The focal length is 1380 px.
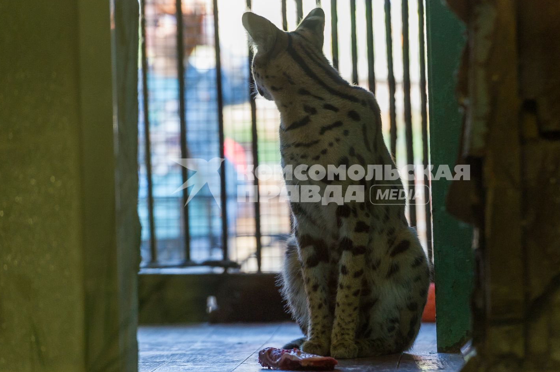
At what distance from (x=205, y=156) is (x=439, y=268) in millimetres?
4550

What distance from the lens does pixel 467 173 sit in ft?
17.5

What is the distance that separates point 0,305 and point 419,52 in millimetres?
6297

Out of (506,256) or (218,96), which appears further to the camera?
(218,96)

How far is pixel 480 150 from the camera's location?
4701mm

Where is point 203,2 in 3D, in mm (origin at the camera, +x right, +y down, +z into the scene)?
(-650, -1552, 11747)

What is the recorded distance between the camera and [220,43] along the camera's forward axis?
11.2 m

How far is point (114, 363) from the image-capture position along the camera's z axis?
16.0 feet

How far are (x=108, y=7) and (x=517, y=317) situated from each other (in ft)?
5.89

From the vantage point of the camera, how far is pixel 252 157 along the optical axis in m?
11.4

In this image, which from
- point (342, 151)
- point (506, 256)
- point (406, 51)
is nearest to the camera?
point (506, 256)

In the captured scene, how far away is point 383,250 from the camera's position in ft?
24.2

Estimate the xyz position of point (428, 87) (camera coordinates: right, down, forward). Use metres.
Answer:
(0.78, -0.52, 7.24)

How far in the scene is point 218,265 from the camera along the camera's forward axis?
36.5 ft

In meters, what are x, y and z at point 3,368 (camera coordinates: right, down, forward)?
(-0.98, 0.65, 4.93)

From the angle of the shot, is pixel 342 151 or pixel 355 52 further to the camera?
pixel 355 52

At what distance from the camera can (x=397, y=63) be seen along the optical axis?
36.0 ft

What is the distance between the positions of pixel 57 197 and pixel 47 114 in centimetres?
30

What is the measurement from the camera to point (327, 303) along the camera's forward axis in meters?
7.42

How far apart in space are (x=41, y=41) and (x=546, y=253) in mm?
1938

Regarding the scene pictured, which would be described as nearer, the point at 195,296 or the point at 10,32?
the point at 10,32

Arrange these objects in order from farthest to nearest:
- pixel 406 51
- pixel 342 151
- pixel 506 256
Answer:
1. pixel 406 51
2. pixel 342 151
3. pixel 506 256

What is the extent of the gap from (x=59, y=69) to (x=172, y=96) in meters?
6.94
